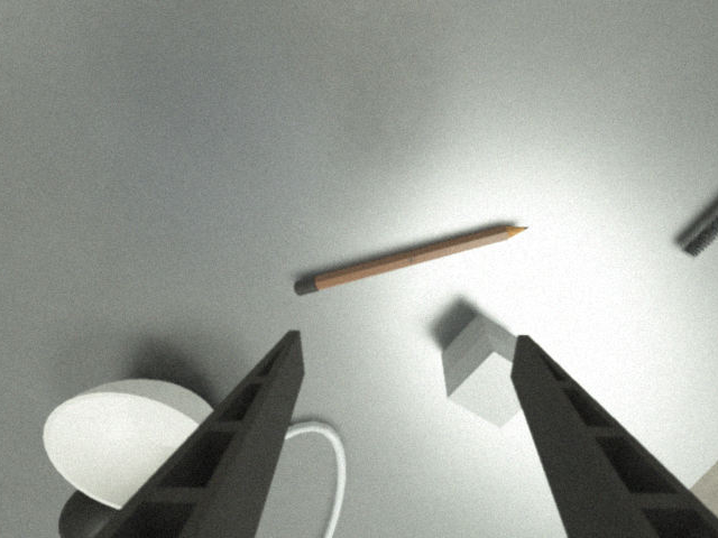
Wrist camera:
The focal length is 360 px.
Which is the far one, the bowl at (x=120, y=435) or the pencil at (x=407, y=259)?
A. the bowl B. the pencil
A.
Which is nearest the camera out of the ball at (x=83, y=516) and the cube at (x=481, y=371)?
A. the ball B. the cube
B.
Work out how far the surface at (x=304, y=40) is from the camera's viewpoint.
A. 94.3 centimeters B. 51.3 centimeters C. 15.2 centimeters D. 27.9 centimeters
C.
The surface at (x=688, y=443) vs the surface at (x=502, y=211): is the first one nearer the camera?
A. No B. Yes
A.
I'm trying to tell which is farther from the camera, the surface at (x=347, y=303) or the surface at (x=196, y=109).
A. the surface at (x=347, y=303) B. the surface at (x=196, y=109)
A.
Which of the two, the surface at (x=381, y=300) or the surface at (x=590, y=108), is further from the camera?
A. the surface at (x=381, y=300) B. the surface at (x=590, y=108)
A.
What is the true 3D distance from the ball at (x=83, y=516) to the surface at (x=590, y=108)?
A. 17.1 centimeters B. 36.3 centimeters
B.
